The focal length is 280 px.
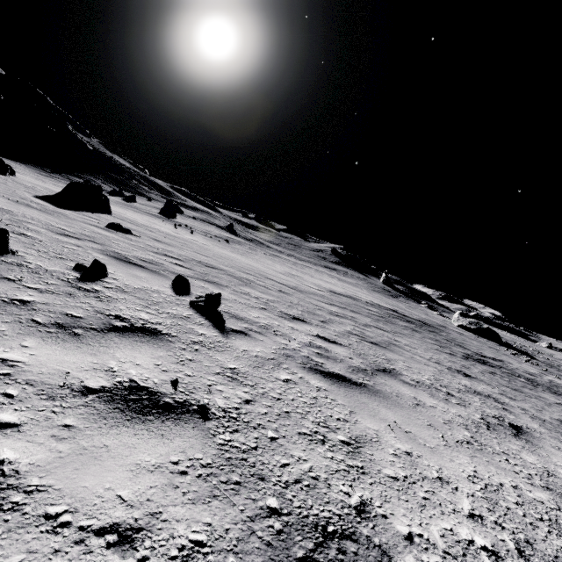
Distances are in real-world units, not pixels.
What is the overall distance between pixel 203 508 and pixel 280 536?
1.10 ft

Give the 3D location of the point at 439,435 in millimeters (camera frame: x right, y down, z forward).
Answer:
(1643, 1597, 2912)

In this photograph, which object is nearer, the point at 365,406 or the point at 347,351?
the point at 365,406

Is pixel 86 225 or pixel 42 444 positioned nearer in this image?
pixel 42 444

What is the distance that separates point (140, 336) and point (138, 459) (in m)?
1.36

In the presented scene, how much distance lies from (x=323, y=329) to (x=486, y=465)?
383cm

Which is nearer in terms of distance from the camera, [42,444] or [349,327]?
[42,444]

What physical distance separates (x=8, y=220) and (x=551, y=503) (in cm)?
772

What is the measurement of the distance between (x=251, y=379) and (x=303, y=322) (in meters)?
3.75

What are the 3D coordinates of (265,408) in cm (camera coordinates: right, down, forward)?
(-11, 95, 209)

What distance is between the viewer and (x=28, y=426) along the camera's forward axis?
119cm

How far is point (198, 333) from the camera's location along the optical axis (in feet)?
10.0

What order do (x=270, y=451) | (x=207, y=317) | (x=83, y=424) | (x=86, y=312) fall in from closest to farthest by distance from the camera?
1. (x=83, y=424)
2. (x=270, y=451)
3. (x=86, y=312)
4. (x=207, y=317)

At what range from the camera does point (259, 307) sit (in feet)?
19.1

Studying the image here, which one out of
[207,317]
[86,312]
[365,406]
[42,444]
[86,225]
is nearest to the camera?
[42,444]

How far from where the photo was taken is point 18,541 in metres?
0.81

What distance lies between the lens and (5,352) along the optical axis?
1.58 meters

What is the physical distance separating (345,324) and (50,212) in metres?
8.68

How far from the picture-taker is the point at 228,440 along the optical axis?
159 cm

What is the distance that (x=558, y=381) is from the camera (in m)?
19.3

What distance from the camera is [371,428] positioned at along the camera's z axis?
8.11 ft

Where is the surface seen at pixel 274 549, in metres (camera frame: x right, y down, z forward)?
(-0.03, 1.03, 1.08)

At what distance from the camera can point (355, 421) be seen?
2.47m
